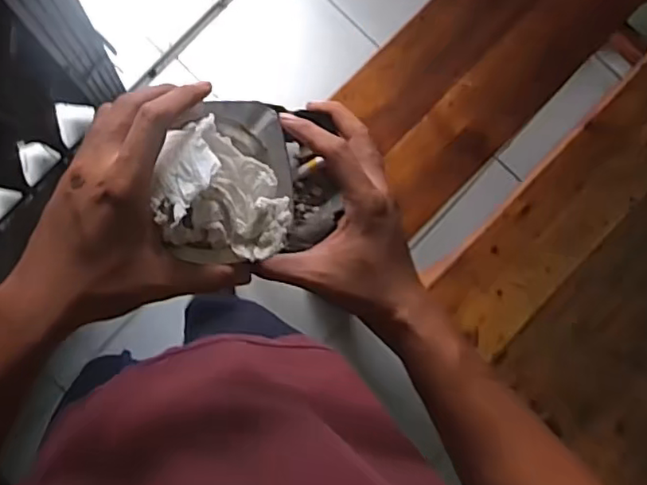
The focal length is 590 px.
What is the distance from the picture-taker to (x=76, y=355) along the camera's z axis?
1.30 metres

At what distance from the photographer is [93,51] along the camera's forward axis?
3.299ft

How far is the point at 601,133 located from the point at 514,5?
0.44 m

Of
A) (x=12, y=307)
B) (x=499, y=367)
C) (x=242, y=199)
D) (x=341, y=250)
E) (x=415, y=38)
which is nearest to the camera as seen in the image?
(x=12, y=307)

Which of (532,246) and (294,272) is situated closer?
(294,272)

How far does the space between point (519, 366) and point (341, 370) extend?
0.34m

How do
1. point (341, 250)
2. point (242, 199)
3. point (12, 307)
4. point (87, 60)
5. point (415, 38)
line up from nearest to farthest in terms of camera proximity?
1. point (12, 307)
2. point (242, 199)
3. point (341, 250)
4. point (87, 60)
5. point (415, 38)

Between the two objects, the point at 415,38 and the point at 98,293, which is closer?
the point at 98,293

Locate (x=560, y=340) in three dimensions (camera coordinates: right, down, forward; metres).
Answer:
(0.314, 0.129, 0.893)

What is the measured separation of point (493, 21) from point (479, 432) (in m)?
0.97

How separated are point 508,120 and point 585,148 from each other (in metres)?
0.30

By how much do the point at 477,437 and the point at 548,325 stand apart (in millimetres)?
483

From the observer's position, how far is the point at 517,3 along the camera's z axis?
118.5cm

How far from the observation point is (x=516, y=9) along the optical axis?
3.889 ft

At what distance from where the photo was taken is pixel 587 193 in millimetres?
884

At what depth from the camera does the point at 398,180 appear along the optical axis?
115.5cm

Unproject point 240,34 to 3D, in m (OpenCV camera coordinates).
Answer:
(-0.214, -0.533, 1.460)

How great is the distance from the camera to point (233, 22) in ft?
4.76

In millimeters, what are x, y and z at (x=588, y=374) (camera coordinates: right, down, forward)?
(350, 175, 901)

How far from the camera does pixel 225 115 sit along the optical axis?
0.38 m

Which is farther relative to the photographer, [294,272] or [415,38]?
[415,38]

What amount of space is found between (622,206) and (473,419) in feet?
1.85

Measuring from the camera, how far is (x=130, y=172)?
0.32m
